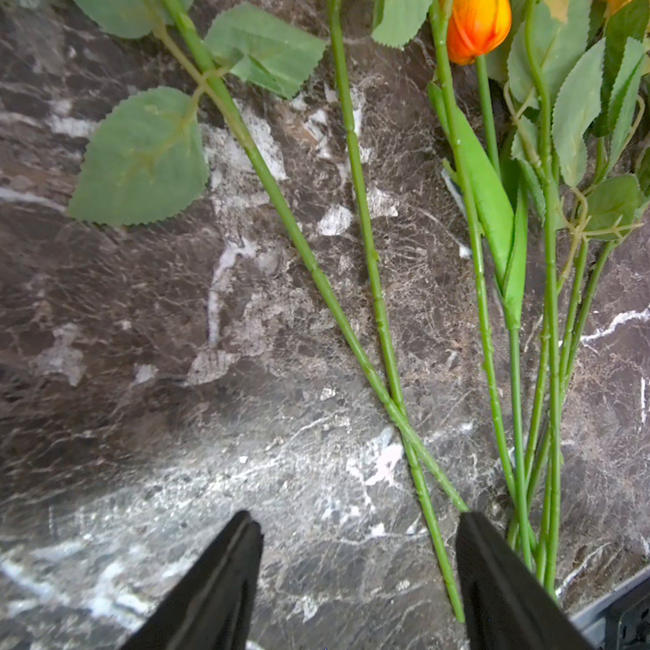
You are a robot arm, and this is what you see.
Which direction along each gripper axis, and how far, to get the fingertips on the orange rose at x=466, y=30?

4.8cm to the right; 12.5cm up; 13.9cm forward

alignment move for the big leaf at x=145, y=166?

7.3cm to the left; 7.7cm up

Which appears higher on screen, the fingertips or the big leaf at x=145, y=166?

the big leaf at x=145, y=166

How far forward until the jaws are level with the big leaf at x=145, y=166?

approximately 7.2cm

